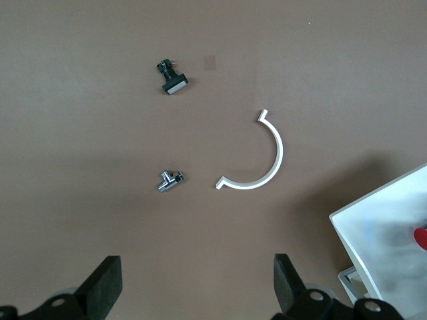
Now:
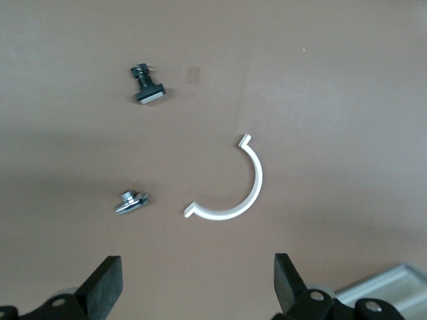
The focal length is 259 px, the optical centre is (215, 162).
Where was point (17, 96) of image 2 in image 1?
[72, 101]
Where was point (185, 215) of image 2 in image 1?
[217, 188]
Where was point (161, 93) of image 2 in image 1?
[183, 82]
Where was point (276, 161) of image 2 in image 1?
[295, 131]
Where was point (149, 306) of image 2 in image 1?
[194, 272]
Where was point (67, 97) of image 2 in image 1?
[109, 97]
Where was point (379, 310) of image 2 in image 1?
on the gripper
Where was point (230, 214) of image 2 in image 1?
[257, 184]
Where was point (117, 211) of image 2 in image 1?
[158, 188]
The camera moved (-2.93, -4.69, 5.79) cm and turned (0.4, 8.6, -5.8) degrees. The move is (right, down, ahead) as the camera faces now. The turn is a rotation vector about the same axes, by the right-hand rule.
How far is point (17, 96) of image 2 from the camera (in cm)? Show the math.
In image 1: (72, 101)
Lens distortion: small
Without the rotation = (72, 101) rotated by (-0.4, -8.6, 5.8) degrees = (25, 79)
Shift in y = 79 − 96 = -17 px
Pixels from centre = 79 − 162 = -83 px
Depth = (focal length × move down − pixels from centre × move ahead) ÷ shift = (259 × (-4.69) − (-83) × 5.79) ÷ (-17) = (-1214.71 − (-480.57)) ÷ (-17) = -734.14 ÷ (-17) = 43.2 cm
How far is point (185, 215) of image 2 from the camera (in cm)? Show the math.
In image 1: (217, 188)
Lens distortion: small
Without the rotation = (217, 188) rotated by (-0.4, -8.6, 5.8) degrees = (175, 188)
Shift in y = 188 − 215 = -27 px
Pixels from centre = 188 − 162 = 26 px
Depth = (focal length × move down − pixels from centre × move ahead) ÷ shift = (259 × (-4.69) − 26 × 5.79) ÷ (-27) = (-1214.71 − 150.54) ÷ (-27) = -1365.25 ÷ (-27) = 50.6 cm
